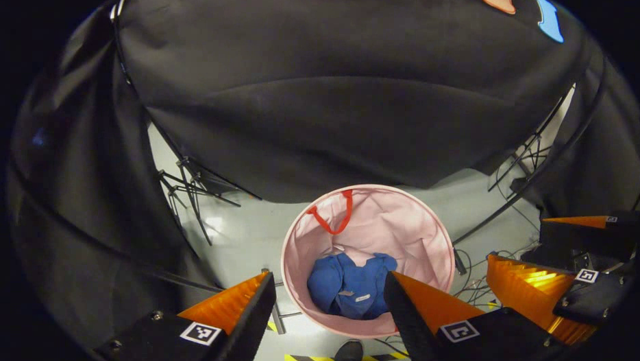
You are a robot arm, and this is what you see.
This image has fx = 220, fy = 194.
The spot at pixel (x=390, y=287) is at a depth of 13 cm.
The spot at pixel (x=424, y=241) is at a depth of 44 cm.
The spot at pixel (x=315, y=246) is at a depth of 58 cm.
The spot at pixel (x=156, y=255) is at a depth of 53 cm.
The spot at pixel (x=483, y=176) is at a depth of 100 cm.
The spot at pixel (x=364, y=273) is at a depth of 60 cm.
